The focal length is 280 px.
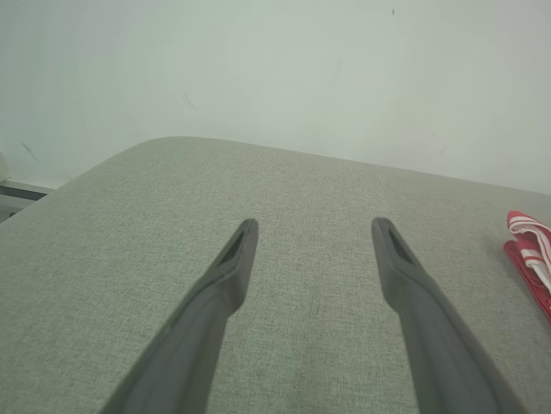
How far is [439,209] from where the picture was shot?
0.329 metres

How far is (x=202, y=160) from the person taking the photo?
418 mm

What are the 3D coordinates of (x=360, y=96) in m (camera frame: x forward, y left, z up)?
(0.582, -0.181, 0.236)

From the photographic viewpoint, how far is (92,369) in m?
0.177

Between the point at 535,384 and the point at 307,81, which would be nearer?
the point at 535,384

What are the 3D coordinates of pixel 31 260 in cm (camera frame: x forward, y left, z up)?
(25.0, 20.5, -4.5)

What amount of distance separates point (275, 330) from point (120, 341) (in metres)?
0.103

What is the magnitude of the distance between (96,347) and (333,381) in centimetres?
15.6

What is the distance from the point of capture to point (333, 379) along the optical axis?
171 millimetres

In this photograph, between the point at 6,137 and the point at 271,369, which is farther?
the point at 6,137

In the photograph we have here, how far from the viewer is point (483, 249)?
0.862 feet

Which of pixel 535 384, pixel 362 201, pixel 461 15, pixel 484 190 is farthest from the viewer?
pixel 461 15

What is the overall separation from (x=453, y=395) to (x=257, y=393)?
14.8 cm

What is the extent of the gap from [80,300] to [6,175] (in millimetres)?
893

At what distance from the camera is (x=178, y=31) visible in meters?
0.592

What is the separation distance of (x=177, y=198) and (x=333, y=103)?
16.55 inches

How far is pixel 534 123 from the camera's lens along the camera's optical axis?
0.530 m

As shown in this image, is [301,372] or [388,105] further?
[388,105]

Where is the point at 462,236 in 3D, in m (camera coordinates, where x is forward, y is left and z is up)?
(0.281, -0.206, -0.032)

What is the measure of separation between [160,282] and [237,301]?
0.166 meters

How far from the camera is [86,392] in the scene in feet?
0.545

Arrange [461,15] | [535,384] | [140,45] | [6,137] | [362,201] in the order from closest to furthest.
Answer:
1. [535,384]
2. [362,201]
3. [461,15]
4. [140,45]
5. [6,137]

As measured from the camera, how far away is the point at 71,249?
0.260 m
